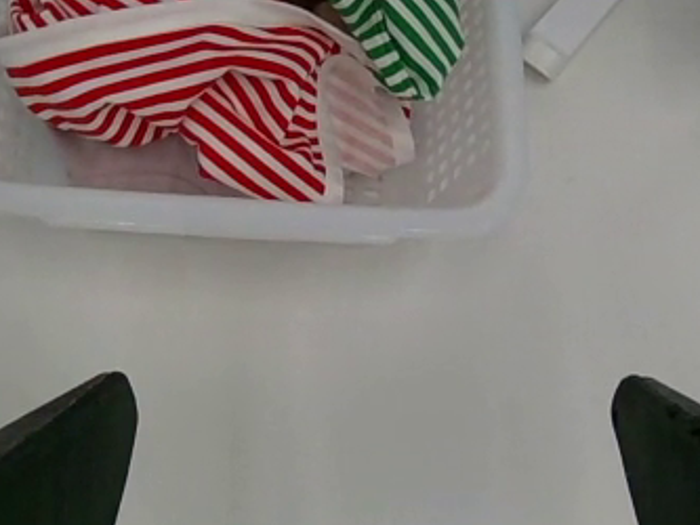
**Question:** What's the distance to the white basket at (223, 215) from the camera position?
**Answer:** 33.9 centimetres

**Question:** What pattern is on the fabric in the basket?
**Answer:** Stripes

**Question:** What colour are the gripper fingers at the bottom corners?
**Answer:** Black or very dark grey

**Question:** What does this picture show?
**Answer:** A white plastic basket holding red-and-white and green-and-white striped fabric sits on a pale surface, with two dark gripper fingers at the bottom corners and part of a white object at the upper right.

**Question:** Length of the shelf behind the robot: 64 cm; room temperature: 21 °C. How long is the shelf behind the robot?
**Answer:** The shelf behind the robot is 64 cm long.

